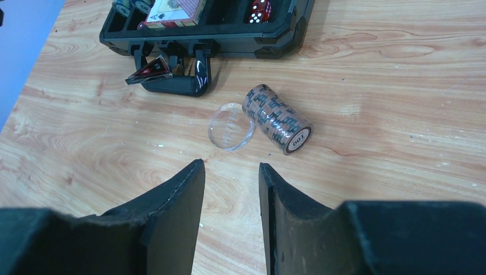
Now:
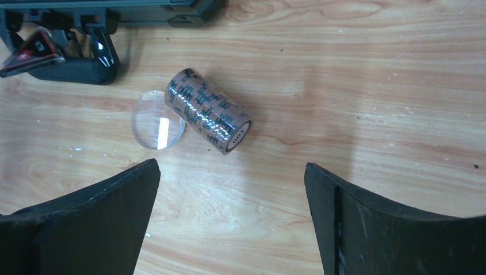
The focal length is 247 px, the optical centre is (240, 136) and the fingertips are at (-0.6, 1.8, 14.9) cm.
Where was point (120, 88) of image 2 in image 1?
[205, 101]
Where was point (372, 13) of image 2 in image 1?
[426, 54]
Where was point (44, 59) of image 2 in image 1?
[159, 73]
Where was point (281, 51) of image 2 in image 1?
[343, 80]
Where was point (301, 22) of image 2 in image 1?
[362, 59]
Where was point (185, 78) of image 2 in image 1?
[262, 89]
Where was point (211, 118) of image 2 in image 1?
[279, 119]
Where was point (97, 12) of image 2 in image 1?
[206, 42]
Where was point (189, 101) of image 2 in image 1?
[263, 106]
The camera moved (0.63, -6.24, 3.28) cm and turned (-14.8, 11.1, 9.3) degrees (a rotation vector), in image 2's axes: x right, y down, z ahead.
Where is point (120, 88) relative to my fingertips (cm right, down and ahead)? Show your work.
Match in image 1: (205, 101)
Lens distortion: small
Corrected for the turn = (205, 101) rotated by (14.8, -11.1, -9.3) degrees = (138, 40)
Shift in y = 40 - 88 = -48 px
Pixels from centre = 40 - 136 = -96 px
Depth = (focal length · move down - pixels from centre · move ahead) / shift = (247 · (-6.24) - (-96) · 3.28) / (-48) = (-1541.28 - (-314.88)) / (-48) = -1226.4 / (-48) = 25.6 cm
Right of the camera ≈ -12.6 cm
Down from the camera ≈ -4.9 cm
Offset = (right, down, depth) - fingertips = (-12.6, -4.9, 25.6) - (-0.6, 1.8, 14.9) = (-12.0, -6.7, 10.7) cm
Between the fingers? no
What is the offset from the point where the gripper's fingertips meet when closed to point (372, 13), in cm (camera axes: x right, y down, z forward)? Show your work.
Match in image 1: (426, 54)
Lens distortion: small
Corrected for the turn = (426, 54) rotated by (14.8, -11.1, -9.3) degrees = (359, -37)
Shift in y = -37 - 13 = -50 px
Pixels from centre = -37 - 136 = -173 px
Depth = (focal length · move down - pixels from centre · move ahead) / shift = (247 · (-6.24) - (-173) · 3.28) / (-50) = (-1541.28 - (-567.44)) / (-50) = -973.84 / (-50) = 19.5 cm
Right of the camera ≈ 10.6 cm
Down from the camera ≈ -9.8 cm
Offset = (right, down, depth) - fingertips = (10.6, -9.8, 19.5) - (-0.6, 1.8, 14.9) = (11.2, -11.6, 4.6) cm
Between the fingers? no
